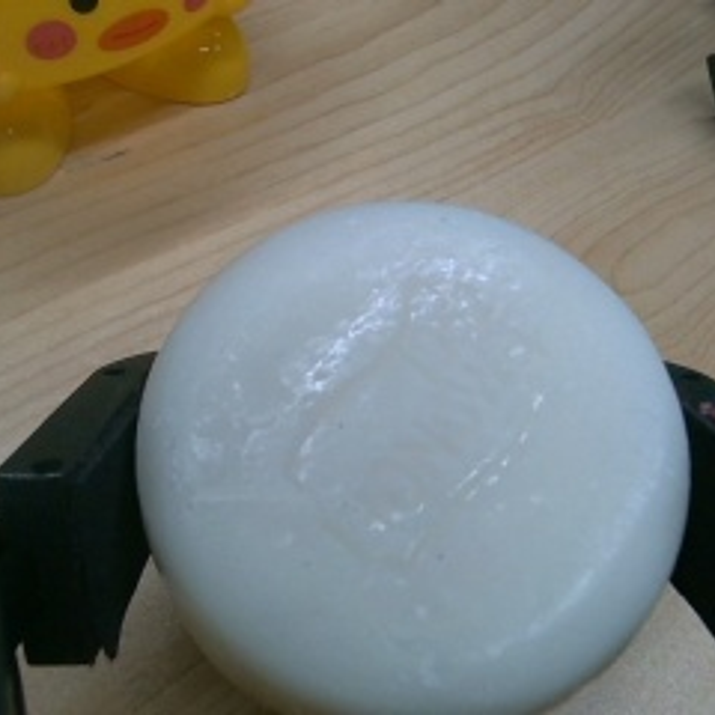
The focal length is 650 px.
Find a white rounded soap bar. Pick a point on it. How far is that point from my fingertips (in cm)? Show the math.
Where the fingertips would meet: pixel (383, 400), depth ≈ 11.4 cm
White rounded soap bar: pixel (412, 442), depth ≈ 7.0 cm
Ahead = object depth − fingertip depth = 7.0 − 11.4 = -4.4 cm
Right of the fingertips ≈ 0.0 cm
Down from the fingertips ≈ 0.2 cm
Total distance = √(ahead² + right² + down²) = √((-4.4)² + 0.0² + 0.2²) = 4.4 cm
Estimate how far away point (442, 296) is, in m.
0.077
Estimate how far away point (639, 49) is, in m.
0.221
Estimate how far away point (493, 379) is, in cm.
7.3
